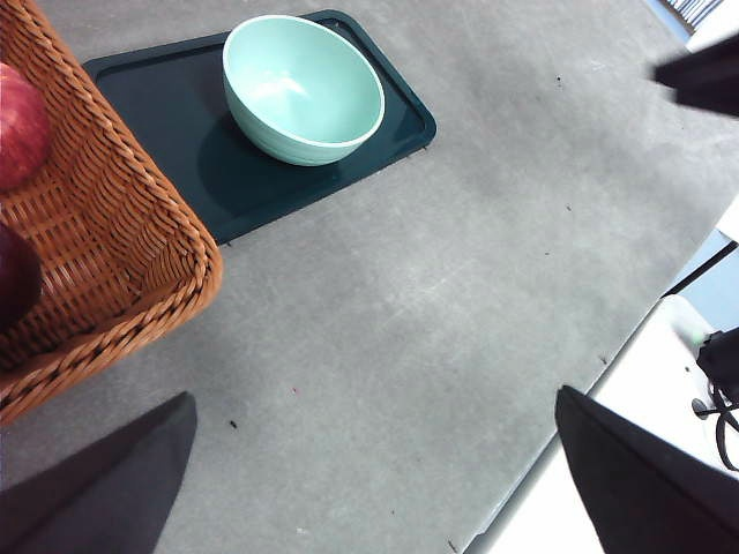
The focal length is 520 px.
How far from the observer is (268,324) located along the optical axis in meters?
0.351

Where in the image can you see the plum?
[15, 278]

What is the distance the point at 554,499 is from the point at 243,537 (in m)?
0.222

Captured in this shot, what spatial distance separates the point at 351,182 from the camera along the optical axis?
435 mm

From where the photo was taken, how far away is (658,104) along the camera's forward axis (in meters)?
0.716

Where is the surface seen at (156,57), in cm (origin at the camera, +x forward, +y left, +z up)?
(40.3, 16.9, 16.9)

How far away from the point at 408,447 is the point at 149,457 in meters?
0.273

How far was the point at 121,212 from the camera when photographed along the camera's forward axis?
305mm

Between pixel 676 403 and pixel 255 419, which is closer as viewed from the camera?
pixel 255 419

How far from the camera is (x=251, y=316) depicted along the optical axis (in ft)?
1.143

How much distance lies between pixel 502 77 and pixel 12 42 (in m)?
0.462

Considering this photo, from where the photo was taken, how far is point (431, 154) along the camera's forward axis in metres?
0.490

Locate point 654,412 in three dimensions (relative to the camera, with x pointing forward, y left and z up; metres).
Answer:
(0.459, -0.240, -0.118)

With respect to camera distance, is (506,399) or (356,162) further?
(356,162)

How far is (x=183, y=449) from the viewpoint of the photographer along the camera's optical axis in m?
0.115

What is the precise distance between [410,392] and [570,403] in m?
0.266

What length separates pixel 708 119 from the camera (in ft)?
2.495
